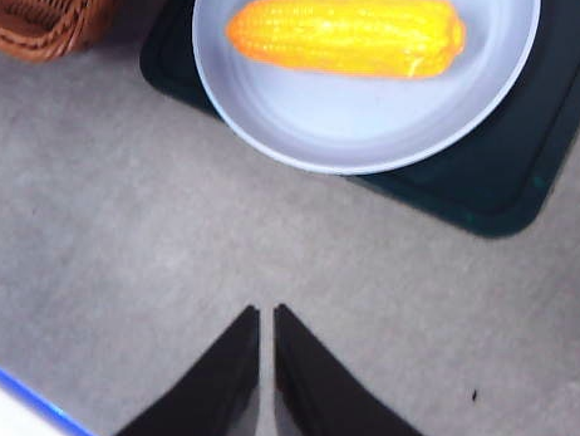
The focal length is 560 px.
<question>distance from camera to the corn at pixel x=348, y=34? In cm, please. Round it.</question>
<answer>30</answer>
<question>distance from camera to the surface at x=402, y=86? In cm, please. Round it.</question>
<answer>34</answer>
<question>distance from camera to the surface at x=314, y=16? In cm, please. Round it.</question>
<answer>31</answer>
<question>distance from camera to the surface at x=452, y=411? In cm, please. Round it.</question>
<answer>31</answer>
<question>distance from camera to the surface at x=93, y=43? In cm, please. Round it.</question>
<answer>38</answer>
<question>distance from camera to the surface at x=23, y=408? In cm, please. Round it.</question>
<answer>35</answer>
